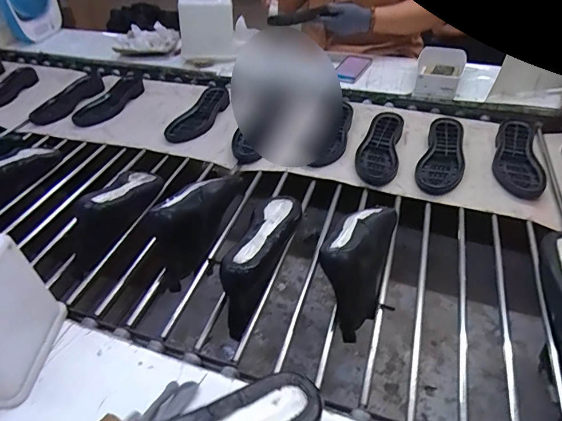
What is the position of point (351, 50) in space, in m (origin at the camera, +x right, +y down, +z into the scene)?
(0.229, -0.520, 1.324)

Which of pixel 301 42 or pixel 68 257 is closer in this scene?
pixel 68 257

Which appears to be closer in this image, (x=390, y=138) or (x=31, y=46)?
(x=390, y=138)

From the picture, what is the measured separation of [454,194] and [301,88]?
48.5 cm

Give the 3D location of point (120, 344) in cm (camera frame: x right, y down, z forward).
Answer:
(-21.2, 17.7, 53.9)

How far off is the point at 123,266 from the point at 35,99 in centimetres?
98.1

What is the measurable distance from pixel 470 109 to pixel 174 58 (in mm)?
921

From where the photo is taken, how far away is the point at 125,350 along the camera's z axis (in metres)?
0.532

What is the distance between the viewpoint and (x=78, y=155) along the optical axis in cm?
98.2

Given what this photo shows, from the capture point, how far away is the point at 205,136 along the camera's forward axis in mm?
1010

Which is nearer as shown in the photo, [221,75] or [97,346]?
[97,346]

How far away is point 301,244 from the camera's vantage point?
36.89 inches

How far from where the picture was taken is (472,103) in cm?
103.6

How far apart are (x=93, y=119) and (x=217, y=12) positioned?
0.482 meters

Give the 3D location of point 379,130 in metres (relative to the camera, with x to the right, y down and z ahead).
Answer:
(0.228, -0.184, 0.944)

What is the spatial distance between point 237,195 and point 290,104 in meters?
0.323

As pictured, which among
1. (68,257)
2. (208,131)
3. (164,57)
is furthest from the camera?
(164,57)

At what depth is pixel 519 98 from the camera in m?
1.030

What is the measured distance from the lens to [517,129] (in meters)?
0.913

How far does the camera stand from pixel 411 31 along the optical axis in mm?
1277

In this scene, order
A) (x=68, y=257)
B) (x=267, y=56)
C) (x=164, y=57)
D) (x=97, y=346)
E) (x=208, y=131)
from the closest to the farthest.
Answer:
(x=97, y=346)
(x=68, y=257)
(x=208, y=131)
(x=267, y=56)
(x=164, y=57)

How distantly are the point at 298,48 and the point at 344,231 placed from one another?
0.719m

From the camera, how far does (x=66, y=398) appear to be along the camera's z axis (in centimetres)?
49.2
